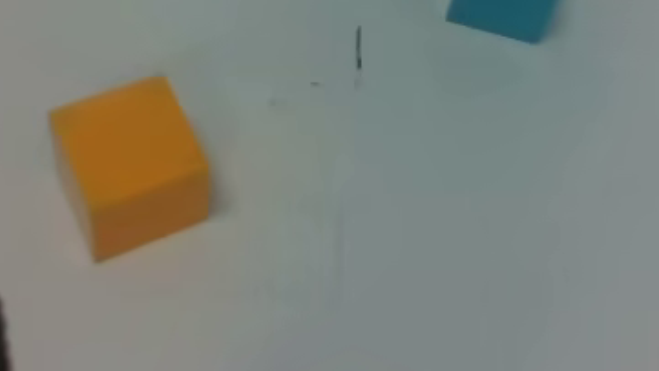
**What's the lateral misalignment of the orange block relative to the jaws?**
left 7.5 cm

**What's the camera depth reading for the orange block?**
35.7 cm

